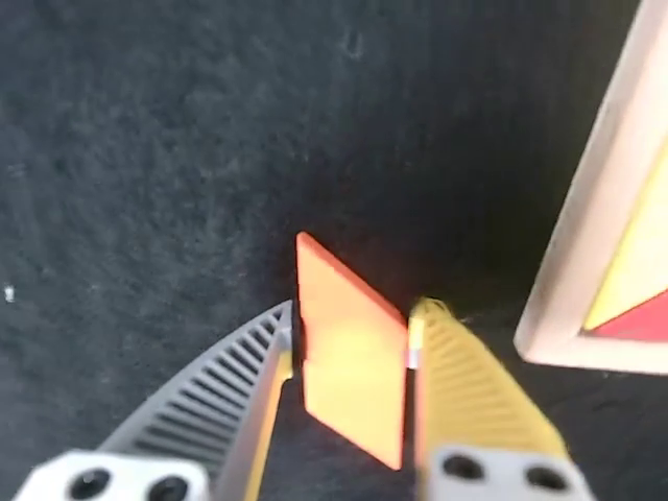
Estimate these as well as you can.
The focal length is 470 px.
The orange parallelogram at <351, 386> is at a depth of 12.0 centimetres.
The spot at <594, 410> is at a depth of 13.4 centimetres.
The spot at <94, 156> is at a depth of 9.7 centimetres.
The spot at <666, 325> is at a depth of 11.2 centimetres.
The spot at <70, 43> is at a depth of 8.7 centimetres.
The spot at <39, 67> is at a depth of 8.9 centimetres.
The depth of the spot at <97, 62> is 8.9 centimetres.
From the look of it, the spot at <300, 452> is 14.0 centimetres from the camera.
